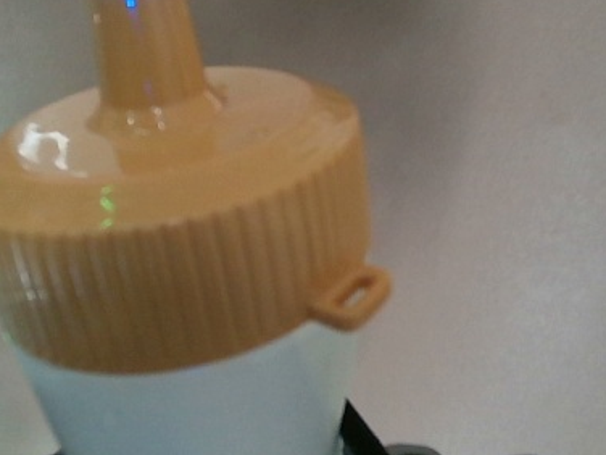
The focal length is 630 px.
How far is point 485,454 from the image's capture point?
383 millimetres

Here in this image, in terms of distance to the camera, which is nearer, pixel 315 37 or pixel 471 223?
pixel 315 37

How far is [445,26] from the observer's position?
21.7cm

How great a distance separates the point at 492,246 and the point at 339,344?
0.08 meters

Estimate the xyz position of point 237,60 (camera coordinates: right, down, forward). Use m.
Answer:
(-0.027, -0.069, 0.253)

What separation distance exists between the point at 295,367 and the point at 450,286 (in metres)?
0.17

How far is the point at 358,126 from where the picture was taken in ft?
0.83

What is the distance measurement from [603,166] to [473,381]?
0.15 m

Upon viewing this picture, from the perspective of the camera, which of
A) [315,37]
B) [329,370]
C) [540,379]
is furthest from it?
[540,379]

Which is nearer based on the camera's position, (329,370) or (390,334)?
(329,370)

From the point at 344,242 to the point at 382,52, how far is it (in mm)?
90

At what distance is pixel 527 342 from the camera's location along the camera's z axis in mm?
309

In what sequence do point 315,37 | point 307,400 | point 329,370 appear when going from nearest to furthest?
point 307,400 < point 315,37 < point 329,370

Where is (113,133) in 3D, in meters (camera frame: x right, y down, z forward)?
(-0.060, -0.030, 0.196)

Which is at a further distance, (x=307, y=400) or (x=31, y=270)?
(x=307, y=400)

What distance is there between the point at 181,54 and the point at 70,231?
137 millimetres

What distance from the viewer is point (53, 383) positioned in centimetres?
11.8

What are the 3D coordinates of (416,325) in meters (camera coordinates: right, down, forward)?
(0.059, 0.050, 0.326)

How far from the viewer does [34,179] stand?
14.1 centimetres

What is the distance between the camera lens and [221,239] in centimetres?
12.5

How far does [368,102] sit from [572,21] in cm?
8.0

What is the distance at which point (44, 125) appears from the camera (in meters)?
0.25

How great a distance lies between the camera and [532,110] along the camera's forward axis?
0.23 m
